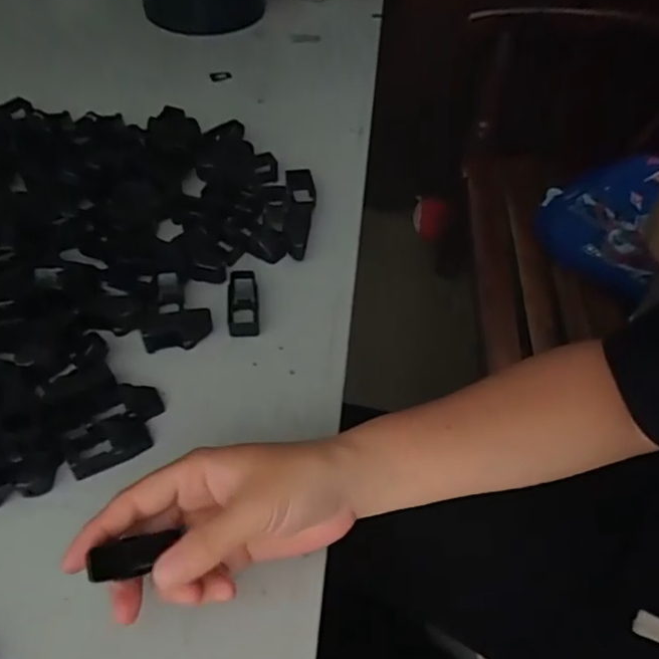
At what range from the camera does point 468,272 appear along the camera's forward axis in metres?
1.234

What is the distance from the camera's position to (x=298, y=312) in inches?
17.52

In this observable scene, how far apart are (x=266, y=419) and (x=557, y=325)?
56.2 centimetres

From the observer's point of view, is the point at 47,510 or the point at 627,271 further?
the point at 627,271

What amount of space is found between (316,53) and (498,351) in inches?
24.28

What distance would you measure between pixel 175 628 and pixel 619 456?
0.910ft

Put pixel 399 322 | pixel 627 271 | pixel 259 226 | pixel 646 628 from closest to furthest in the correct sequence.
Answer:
pixel 646 628, pixel 259 226, pixel 627 271, pixel 399 322

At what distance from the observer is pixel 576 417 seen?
1.135ft

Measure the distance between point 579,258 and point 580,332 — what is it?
0.111 m

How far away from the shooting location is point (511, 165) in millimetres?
1045

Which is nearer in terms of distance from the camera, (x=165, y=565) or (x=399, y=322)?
(x=165, y=565)

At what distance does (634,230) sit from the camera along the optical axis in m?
0.861

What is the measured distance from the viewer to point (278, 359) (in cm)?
41.8

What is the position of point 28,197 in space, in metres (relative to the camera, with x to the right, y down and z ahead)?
(-0.250, -0.109, 0.495)

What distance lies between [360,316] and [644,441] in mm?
727

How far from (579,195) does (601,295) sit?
17.6 centimetres

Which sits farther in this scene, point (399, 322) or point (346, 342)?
point (399, 322)

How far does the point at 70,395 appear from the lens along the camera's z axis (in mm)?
363

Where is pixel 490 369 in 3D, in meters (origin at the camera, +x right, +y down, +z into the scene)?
(0.299, 0.076, 1.094)

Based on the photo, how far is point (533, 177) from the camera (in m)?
1.070

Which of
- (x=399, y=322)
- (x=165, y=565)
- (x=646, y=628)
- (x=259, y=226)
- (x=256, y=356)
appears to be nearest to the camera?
(x=165, y=565)

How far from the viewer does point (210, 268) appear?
0.455 m

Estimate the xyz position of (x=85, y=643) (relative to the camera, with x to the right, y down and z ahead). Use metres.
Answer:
(-0.126, 0.162, 0.292)
